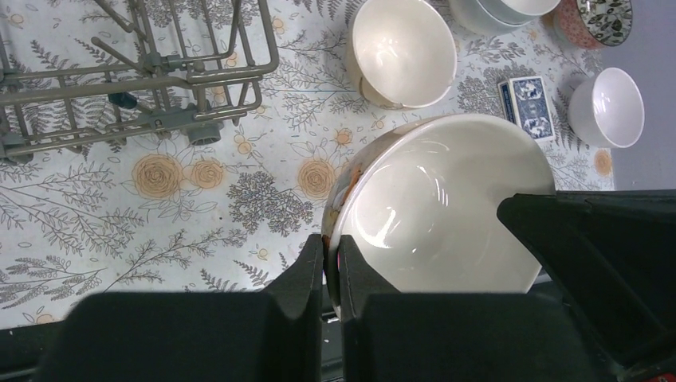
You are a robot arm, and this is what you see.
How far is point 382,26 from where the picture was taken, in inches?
14.0

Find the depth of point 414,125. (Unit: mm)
138

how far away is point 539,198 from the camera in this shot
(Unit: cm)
15.7

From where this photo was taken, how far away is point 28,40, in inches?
10.7

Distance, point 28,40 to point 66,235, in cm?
15.8

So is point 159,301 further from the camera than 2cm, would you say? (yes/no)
yes

